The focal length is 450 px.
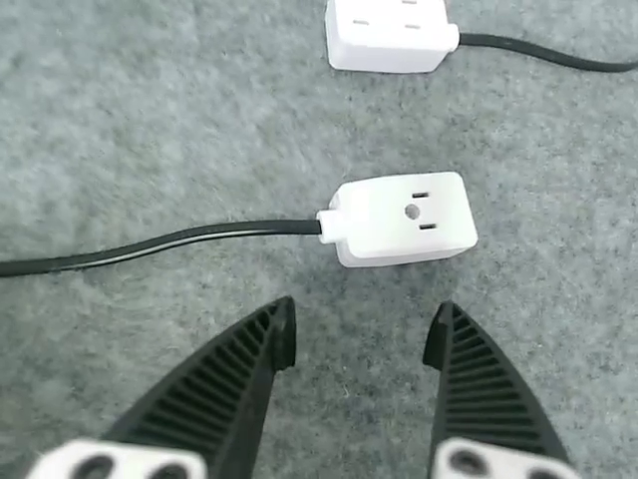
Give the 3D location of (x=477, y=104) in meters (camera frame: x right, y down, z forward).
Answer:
(0.068, -0.062, 0.206)

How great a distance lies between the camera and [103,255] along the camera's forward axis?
15.3 centimetres

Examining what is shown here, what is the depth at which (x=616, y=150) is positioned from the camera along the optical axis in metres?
0.216

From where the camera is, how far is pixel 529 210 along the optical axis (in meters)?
0.196

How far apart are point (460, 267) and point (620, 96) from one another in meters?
0.133

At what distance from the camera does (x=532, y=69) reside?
219 mm

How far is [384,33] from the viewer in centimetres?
18.3

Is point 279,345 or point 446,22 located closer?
point 279,345

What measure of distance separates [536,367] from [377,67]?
14.0cm

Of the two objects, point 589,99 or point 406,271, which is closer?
point 406,271

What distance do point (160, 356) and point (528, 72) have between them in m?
0.206

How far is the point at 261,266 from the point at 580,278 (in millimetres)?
135

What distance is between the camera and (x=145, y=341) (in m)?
0.151

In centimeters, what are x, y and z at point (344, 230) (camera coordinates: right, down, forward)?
(0.5, -0.4, 15.6)

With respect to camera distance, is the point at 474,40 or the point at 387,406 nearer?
the point at 387,406

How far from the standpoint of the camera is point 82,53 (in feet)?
0.573

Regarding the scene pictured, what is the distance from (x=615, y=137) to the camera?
21.8 centimetres

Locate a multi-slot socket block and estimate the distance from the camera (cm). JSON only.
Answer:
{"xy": [387, 31], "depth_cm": 18.4}
